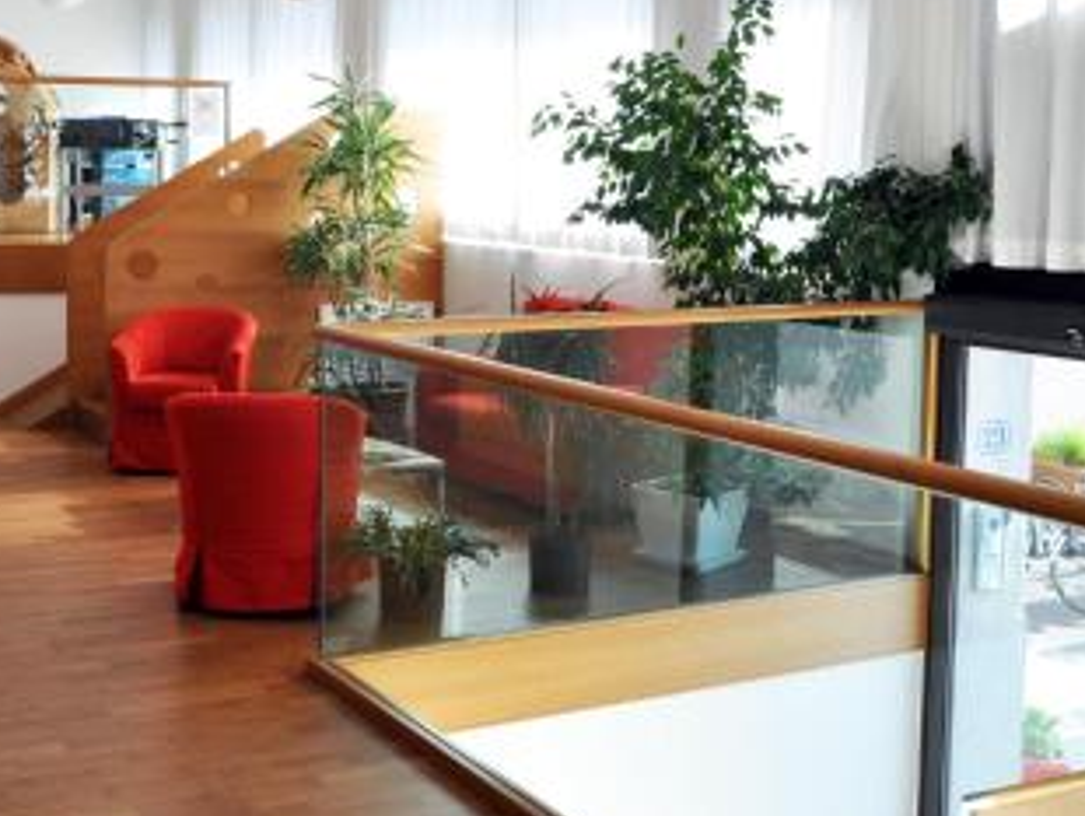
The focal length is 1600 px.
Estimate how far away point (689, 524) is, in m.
4.828
